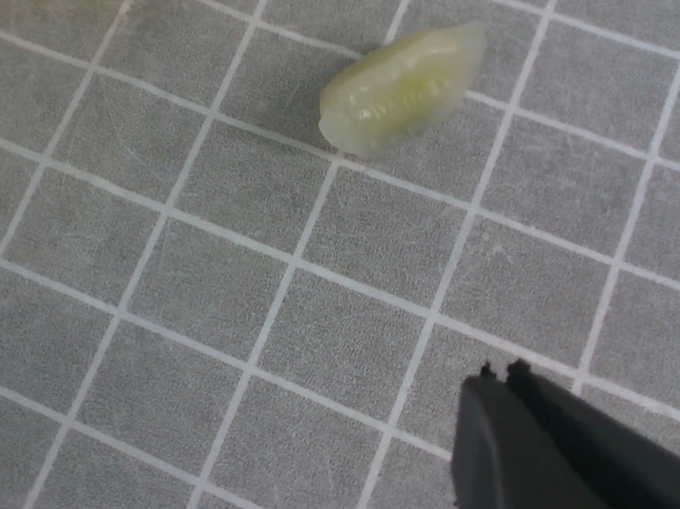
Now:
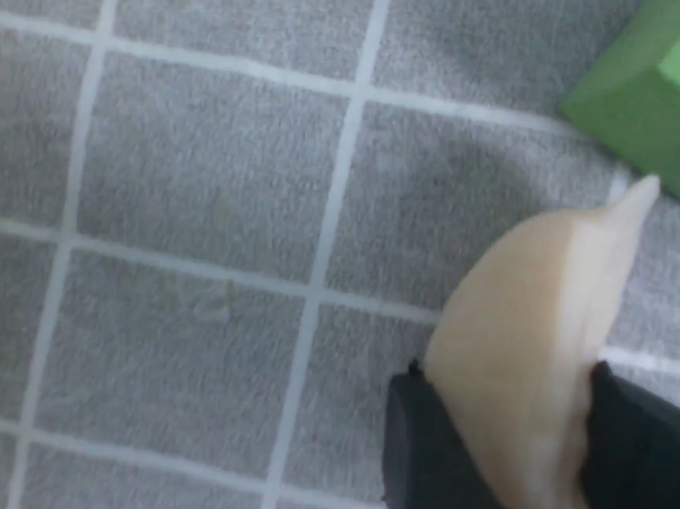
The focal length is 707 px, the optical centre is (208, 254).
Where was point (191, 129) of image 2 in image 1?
out of view
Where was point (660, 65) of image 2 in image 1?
out of view
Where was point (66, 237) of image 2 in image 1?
out of view
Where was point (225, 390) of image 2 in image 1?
out of view
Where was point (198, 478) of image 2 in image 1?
out of view
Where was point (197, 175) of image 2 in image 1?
out of view
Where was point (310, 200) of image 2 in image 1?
out of view
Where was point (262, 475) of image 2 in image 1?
out of view
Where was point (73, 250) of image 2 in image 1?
out of view
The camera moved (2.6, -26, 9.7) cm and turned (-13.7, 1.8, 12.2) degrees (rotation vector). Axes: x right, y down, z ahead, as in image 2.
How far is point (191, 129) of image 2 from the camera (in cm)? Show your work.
Match in image 1: out of view, so can't triangulate
Depth ≈ 13.9 cm
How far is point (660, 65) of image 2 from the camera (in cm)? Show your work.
Match in image 1: out of view, so can't triangulate
Depth ≈ 9.8 cm
